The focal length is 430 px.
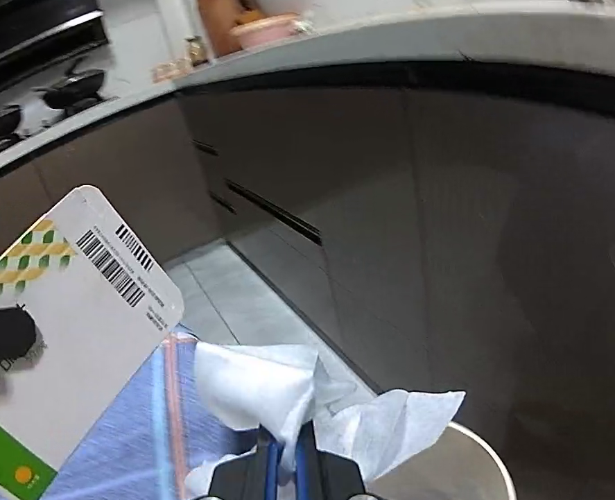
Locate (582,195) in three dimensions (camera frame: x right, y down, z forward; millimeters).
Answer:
(241, -57, 319)

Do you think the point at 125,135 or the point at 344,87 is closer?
the point at 344,87

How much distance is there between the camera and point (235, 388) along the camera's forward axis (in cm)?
11.3

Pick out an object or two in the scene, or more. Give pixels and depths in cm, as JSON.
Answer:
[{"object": "crumpled white tissue", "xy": [280, 388], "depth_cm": 11.0}, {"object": "white round bin", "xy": [482, 480], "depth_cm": 31.0}]

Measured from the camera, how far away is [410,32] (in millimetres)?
418

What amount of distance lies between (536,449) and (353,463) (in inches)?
21.41

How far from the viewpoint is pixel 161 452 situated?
0.26 m

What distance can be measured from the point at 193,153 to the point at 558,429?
5.389ft

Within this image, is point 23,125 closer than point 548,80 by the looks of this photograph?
No

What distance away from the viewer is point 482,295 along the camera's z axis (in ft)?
1.64

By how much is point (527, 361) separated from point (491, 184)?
0.22 meters

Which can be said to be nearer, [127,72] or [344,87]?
[344,87]

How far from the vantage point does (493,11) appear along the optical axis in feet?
1.03

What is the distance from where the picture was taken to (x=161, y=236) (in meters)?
1.77

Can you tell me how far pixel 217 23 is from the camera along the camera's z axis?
175.3 cm

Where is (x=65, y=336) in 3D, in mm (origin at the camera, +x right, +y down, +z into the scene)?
(-96, 32, 148)

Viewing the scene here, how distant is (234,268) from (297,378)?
5.368 ft

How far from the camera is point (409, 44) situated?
0.43 metres
